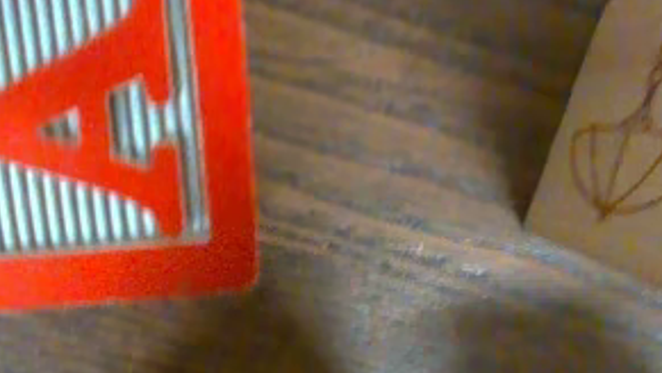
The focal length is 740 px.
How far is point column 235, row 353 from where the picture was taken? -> Approximately 9.3 cm.
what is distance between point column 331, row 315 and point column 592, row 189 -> Roughly 3.4 cm.
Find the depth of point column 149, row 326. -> I'd estimate 9.1 cm.
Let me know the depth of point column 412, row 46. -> 9.3 cm or so.
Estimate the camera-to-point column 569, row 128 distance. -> About 9.4 cm.
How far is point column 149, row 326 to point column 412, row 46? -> That's roughly 4.7 cm.
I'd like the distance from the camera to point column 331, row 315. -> It's about 9.5 cm away.
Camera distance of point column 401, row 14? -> I'd say 9.3 cm.
